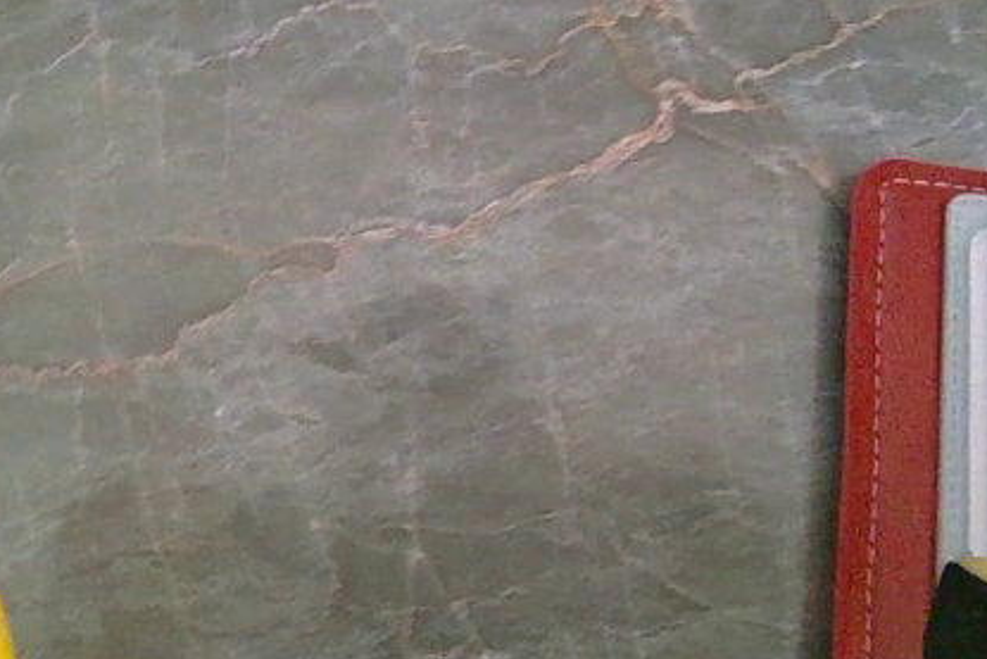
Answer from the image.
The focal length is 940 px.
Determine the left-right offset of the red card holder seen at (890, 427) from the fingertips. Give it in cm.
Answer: 6.1 cm to the right.
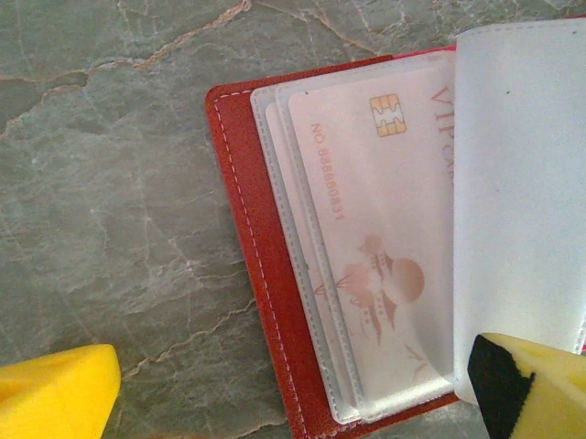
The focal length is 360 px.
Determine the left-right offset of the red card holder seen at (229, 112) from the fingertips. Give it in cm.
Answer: 1.8 cm to the left.
